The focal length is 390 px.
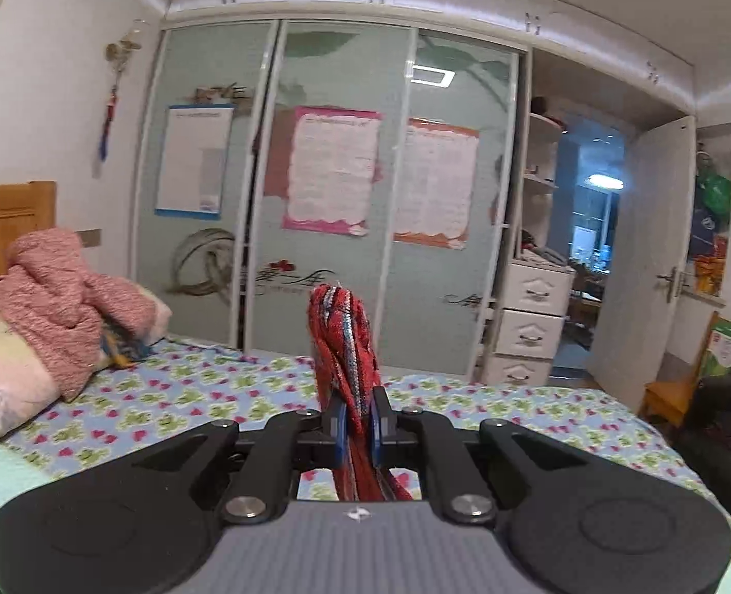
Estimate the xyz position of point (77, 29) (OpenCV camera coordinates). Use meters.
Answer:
(-1.242, -1.188, 1.013)

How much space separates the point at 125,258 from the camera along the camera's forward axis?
1.877 meters

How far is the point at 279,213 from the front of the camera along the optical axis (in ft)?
6.035

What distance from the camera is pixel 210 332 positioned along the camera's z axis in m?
1.991

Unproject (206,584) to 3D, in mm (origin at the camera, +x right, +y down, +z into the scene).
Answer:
(-23, 41, 41)

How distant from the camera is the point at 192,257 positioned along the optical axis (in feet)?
6.259

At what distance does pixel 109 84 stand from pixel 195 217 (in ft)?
2.872

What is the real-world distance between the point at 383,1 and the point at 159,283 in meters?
1.943

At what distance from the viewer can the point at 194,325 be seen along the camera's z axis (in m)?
1.987

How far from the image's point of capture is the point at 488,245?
184.8cm

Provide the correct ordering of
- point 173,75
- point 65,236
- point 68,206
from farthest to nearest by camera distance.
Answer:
1. point 173,75
2. point 68,206
3. point 65,236

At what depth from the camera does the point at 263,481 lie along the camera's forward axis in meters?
0.067

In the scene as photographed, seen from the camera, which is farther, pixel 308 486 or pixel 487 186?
pixel 487 186

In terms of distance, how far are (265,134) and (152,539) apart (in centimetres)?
196.2

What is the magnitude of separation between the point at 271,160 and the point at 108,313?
119.9 cm

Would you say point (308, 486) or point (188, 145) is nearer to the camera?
point (308, 486)

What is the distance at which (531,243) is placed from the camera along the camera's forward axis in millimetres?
1960

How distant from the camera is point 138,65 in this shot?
61.01 inches

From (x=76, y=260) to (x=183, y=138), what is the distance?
1.251 meters

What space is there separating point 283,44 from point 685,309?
8.672 feet

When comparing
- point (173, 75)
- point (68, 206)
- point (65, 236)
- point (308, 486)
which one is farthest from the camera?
point (173, 75)

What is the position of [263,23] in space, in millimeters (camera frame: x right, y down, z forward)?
(-530, -1460, 1631)

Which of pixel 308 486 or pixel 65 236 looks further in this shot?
pixel 65 236
